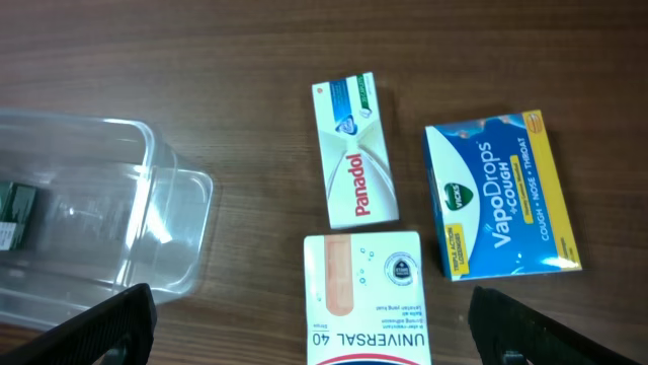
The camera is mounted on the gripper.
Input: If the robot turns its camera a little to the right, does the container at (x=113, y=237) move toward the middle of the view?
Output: no
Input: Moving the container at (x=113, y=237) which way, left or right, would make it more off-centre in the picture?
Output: left
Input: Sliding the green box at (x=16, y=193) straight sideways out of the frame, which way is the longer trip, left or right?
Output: right
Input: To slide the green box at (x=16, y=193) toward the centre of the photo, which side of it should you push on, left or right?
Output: left
